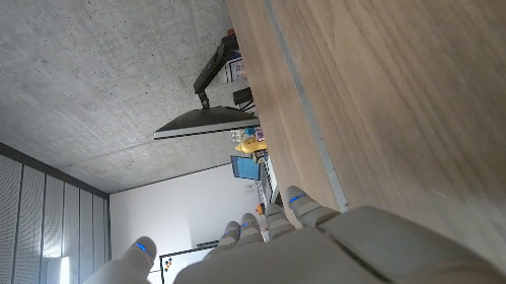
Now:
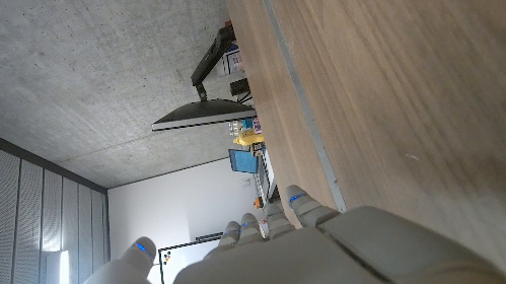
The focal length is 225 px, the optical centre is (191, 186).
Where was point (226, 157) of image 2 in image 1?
[228, 163]
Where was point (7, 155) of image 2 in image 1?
[10, 161]
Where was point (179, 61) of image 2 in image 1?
[182, 68]
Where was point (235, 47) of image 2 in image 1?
[238, 55]
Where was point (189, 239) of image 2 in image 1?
[190, 246]
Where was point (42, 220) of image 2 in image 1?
[43, 225]
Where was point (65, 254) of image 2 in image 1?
[66, 259]
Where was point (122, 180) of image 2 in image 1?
[123, 185]
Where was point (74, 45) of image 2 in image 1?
[77, 52]
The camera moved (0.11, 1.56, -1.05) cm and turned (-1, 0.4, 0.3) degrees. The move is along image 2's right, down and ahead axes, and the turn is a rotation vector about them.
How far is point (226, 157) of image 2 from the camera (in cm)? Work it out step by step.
Same point in image 1: (228, 163)
Lens distortion: small
Corrected for the turn = (228, 163) rotated by (1, -0.4, -0.3) degrees = (226, 159)
Parallax in y = 159 - 157 = 2 px, too small to triangulate
Depth ~ 243.3 cm
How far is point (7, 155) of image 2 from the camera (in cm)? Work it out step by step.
Same point in image 1: (10, 161)
Lens distortion: small
Corrected for the turn = (10, 161) rotated by (1, -0.4, -0.3) degrees = (7, 158)
Parallax in y = 158 - 155 = 3 px, too small to triangulate
Depth ~ 154.9 cm
